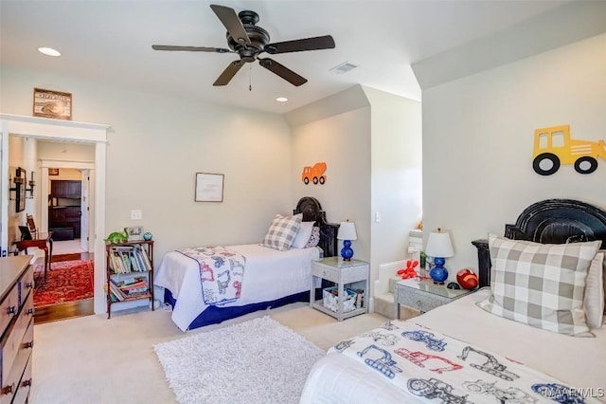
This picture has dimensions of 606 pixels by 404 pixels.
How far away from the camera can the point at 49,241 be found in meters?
5.78

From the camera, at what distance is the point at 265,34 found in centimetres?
229

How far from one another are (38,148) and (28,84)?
412 centimetres

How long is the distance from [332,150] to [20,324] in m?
3.68

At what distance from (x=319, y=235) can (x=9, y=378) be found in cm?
347

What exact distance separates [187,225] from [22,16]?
8.80 feet

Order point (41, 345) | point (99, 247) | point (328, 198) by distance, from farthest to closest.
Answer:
point (328, 198)
point (99, 247)
point (41, 345)

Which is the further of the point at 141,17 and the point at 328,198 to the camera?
the point at 328,198

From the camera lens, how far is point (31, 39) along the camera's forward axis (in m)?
2.75

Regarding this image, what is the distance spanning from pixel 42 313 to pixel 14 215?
195 cm

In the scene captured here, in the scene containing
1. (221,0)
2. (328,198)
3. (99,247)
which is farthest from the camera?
(328,198)

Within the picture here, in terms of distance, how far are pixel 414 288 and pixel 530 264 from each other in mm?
990

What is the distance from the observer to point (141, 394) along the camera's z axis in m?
2.25

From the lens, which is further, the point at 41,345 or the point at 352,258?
the point at 352,258

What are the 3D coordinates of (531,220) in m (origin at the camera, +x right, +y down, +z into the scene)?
(1.76, 0.14, 2.46)

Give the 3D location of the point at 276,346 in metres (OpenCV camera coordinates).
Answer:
(-0.25, 1.33, 2.94)

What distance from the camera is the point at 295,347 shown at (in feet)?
9.57

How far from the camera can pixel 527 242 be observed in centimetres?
219

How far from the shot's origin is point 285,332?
3248mm

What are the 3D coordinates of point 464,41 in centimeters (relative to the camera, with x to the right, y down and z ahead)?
(137, -137, 271)

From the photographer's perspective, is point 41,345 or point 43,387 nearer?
point 43,387

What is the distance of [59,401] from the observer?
2158 mm

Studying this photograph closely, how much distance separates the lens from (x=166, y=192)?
425 cm
